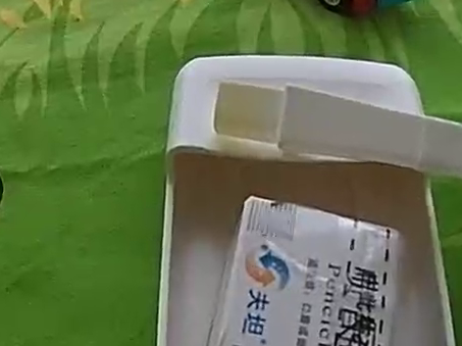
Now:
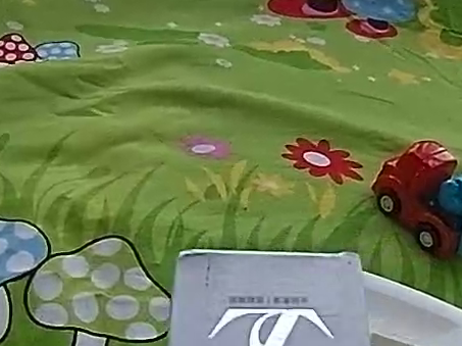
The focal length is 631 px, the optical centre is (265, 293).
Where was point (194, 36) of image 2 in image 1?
out of view
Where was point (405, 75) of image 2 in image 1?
out of view
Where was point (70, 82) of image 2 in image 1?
out of view
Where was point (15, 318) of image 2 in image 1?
out of view
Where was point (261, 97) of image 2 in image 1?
out of view
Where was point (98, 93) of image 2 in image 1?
out of view
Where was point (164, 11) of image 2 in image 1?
out of view
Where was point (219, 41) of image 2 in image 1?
out of view
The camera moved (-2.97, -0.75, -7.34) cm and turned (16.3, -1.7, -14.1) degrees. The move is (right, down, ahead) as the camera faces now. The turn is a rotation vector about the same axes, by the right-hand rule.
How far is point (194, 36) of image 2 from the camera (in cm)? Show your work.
Match in image 1: out of view, so can't triangulate
Depth ≈ 37.5 cm
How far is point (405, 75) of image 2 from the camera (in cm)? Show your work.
Match in image 1: out of view, so can't triangulate
Depth ≈ 39.4 cm
